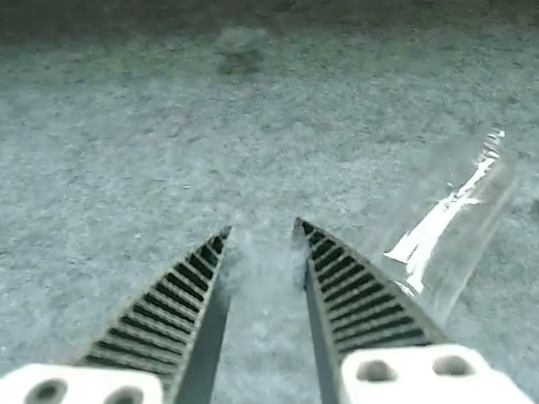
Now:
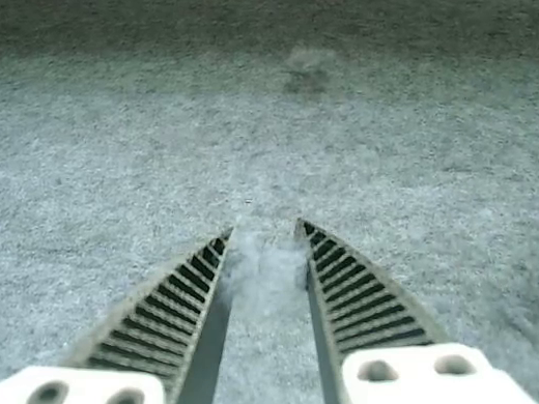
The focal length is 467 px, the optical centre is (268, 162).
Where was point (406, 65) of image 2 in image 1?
[339, 40]
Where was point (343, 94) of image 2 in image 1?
[277, 73]
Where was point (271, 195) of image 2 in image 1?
[209, 179]
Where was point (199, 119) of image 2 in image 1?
[132, 107]
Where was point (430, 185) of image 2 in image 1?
[366, 158]
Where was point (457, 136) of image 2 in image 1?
[390, 107]
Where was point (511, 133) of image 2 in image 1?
[441, 101]
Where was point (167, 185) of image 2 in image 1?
[102, 178]
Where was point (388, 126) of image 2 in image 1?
[323, 103]
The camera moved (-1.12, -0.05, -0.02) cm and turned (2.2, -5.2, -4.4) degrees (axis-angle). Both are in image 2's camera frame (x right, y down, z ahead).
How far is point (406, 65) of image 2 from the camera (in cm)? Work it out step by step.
Same point in image 1: (339, 40)
Lens distortion: small
Without the rotation = (339, 40) rotated by (-2.2, 5.2, 4.4) degrees = (391, 64)
Parallax in x = 391 - 406 = -15 px
Pixels from centre = 391 - 268 = 123 px
Depth = (focal length * move right - pixels from centre * move ahead) / parallax = (467 * (-1.12) - 123 * (-0.02)) / (-15) = (-523.04 - (-2.46)) / (-15) = -520.58 / (-15) = 34.7 cm
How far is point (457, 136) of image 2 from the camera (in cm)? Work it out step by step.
Same point in image 1: (390, 107)
Lens distortion: small
Without the rotation = (390, 107) rotated by (-2.2, 5.2, 4.4) degrees = (439, 135)
Parallax in x = 439 - 457 = -18 px
Pixels from centre = 439 - 268 = 171 px
Depth = (focal length * move right - pixels from centre * move ahead) / parallax = (467 * (-1.12) - 171 * (-0.02)) / (-18) = (-523.04 - (-3.42)) / (-18) = -519.62 / (-18) = 28.9 cm
